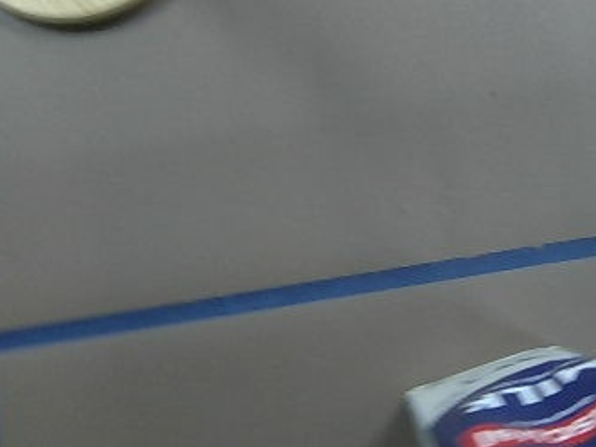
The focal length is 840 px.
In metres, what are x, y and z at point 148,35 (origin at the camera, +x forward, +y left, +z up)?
(0.414, 0.072, 0.091)

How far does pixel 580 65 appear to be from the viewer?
1.297 ft

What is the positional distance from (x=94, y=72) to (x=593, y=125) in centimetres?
24.2

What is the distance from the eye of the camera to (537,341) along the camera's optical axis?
15.29 inches

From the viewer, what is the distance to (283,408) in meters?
0.396

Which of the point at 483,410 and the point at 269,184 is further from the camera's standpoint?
the point at 269,184

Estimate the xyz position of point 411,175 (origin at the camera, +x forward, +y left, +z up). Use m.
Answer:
(0.399, -0.054, 0.023)

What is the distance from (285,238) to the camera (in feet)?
1.317

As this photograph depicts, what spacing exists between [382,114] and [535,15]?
0.297 ft

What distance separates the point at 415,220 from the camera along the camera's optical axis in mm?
397

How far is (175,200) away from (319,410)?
11.9 cm

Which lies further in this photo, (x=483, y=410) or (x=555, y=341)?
(x=555, y=341)

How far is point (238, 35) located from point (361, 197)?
99mm

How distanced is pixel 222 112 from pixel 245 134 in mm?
15

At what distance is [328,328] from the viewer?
0.397m

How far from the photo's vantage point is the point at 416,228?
397 millimetres

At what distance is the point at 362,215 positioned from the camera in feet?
1.309

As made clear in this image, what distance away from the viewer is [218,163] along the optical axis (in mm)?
406

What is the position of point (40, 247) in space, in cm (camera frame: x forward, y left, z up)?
(41.0, 11.9, -1.1)

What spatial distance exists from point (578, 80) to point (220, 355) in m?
0.217
